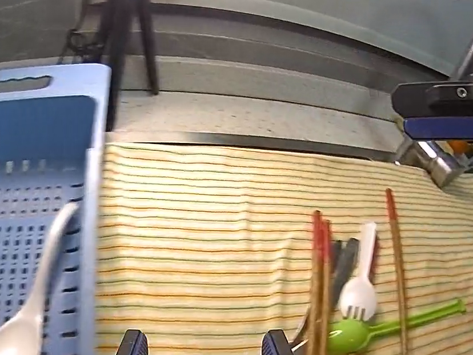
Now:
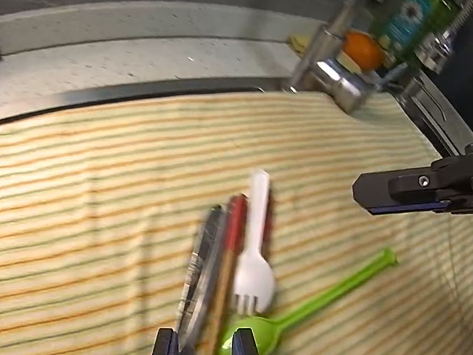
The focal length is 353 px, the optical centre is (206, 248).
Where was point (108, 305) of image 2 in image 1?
[254, 295]
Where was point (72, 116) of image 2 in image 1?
[231, 153]
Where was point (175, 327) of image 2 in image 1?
[302, 321]
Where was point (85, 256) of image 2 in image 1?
[239, 257]
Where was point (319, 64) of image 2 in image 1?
[419, 142]
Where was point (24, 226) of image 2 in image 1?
[192, 224]
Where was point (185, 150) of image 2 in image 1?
[316, 196]
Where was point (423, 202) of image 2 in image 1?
moved
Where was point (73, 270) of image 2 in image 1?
[229, 264]
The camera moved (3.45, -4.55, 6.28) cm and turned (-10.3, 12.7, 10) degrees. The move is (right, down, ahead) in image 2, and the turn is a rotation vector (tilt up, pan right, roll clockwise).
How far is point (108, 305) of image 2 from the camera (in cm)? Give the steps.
Same point in image 1: (254, 295)
Lens distortion: small
Corrected for the turn = (254, 295) rotated by (10.3, -12.7, -10) degrees = (177, 229)
Disparity in y = 229 - 305 = -76 px
Pixels from centre = 229 - 248 = -19 px
Depth = (focal length × move down - pixels from centre × move ahead) / disparity = (353 × (-4.55) - (-19) × 6.28) / (-76) = (-1606.15 - (-119.32)) / (-76) = -1486.83 / (-76) = 19.6 cm
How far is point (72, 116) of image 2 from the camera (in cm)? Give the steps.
Same point in image 1: (231, 153)
Lens distortion: too large to triangulate
Estimated depth ≈ 23.9 cm
